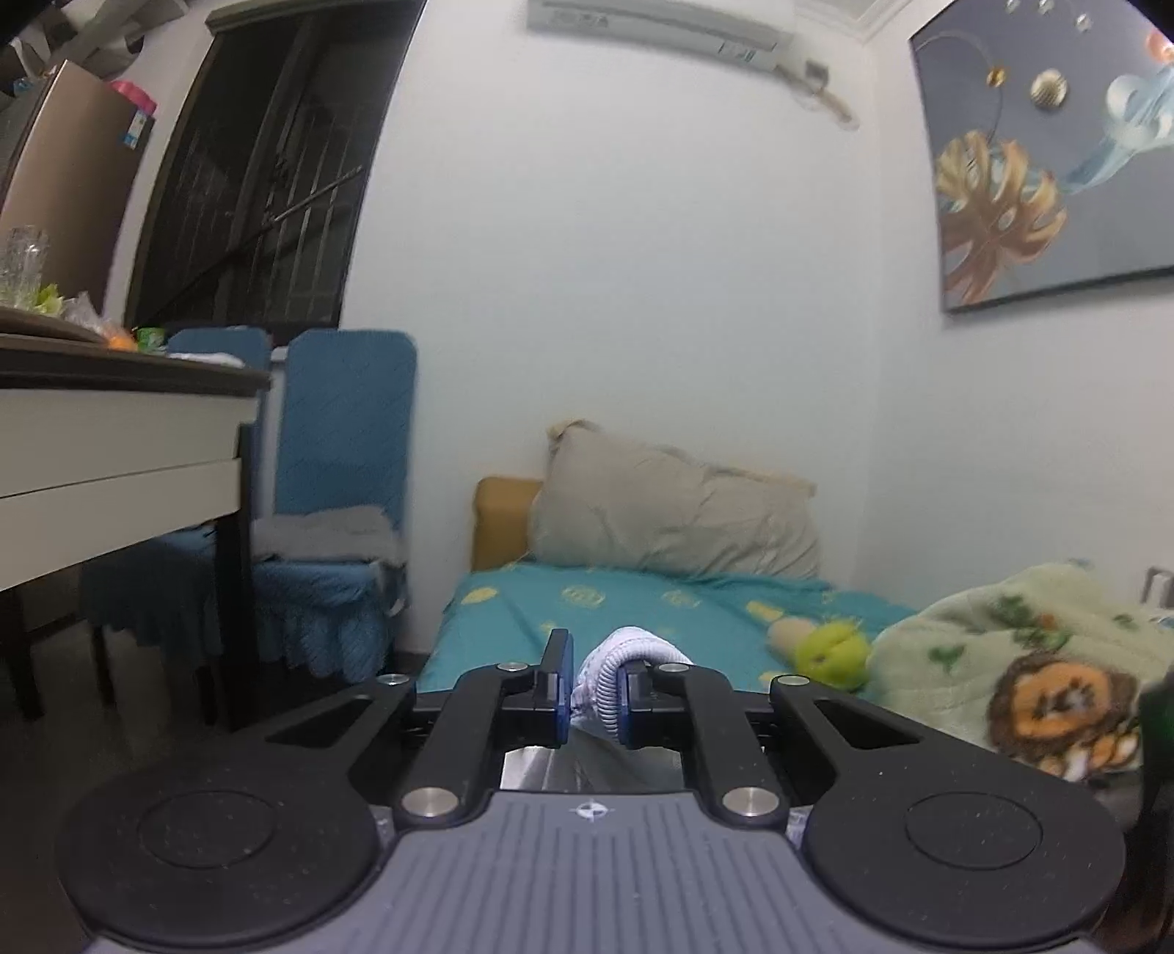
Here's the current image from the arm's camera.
Estimate the physical length of the grey pillow at (617,501) from the picture. Tell me briefly.
64.3 cm, roughly.
Give the depth of the teal bed sheet at (503,614) relative to the camera. Tell me briefly.
I'd say 89.1 cm.
Which of the grey pillow at (617,501) and the small yellow-green soft toy at (829,654) is the camera farther from? Tell me briefly.
The farther one is the grey pillow.
What is the distance between the grey pillow at (617,501) and the small yellow-green soft toy at (829,654), measured point to point? Tell me briefly.
They're about 60.2 cm apart.
